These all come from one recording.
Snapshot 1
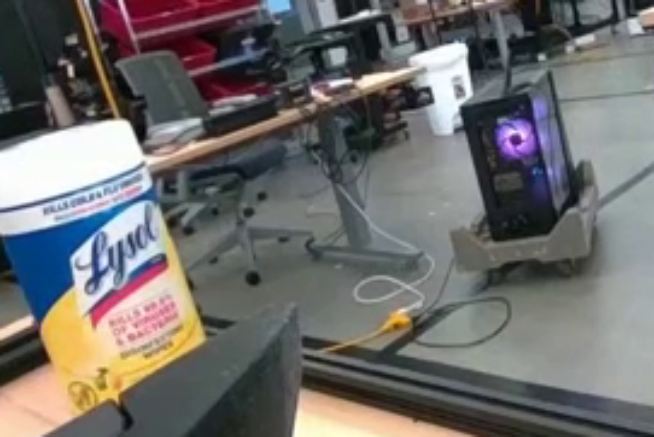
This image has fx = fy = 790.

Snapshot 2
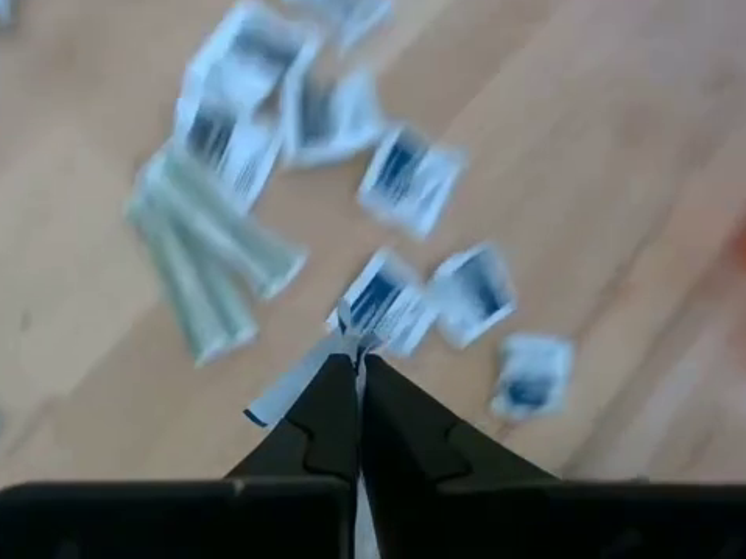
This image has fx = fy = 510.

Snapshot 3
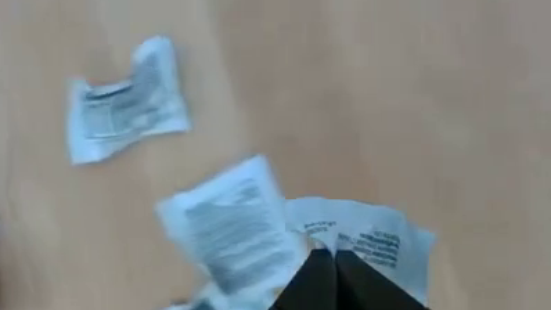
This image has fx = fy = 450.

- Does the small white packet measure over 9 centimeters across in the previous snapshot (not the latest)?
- No
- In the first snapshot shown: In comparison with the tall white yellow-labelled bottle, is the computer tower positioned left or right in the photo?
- Right
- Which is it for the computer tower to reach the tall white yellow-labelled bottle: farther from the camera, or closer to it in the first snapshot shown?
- Closer
